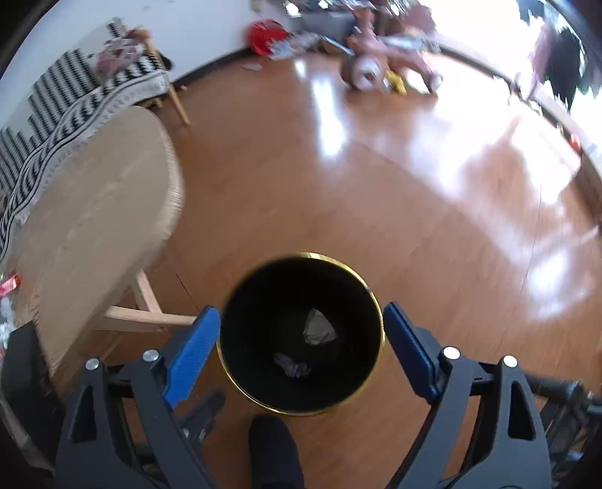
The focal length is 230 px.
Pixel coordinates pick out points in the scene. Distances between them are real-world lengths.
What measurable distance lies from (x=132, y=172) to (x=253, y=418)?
1.906 ft

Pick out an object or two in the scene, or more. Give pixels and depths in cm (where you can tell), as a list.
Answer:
- cup (318,328): 50.2 cm
- wrapper (291,367): 46.8 cm
- striped cloth (56,109)

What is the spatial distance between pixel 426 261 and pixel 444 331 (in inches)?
8.07

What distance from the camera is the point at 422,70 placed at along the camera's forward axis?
2.995 feet

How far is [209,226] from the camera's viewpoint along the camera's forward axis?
0.71 metres

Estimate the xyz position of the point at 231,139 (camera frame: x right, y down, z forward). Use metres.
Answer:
(-0.311, -0.471, 0.904)

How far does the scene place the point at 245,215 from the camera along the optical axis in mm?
711

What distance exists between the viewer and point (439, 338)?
0.49 m

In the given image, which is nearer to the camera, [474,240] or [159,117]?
[474,240]

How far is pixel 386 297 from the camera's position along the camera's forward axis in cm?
56.0

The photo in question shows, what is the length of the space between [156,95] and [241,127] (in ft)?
1.54

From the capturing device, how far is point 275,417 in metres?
0.45

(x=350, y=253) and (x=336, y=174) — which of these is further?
(x=336, y=174)

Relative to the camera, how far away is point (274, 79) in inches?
46.23

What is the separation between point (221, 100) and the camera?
1.11 metres

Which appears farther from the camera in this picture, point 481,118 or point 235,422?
point 481,118

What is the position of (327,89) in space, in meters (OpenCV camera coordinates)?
(0.141, -0.855, 1.044)

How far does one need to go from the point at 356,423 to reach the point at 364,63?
1419mm
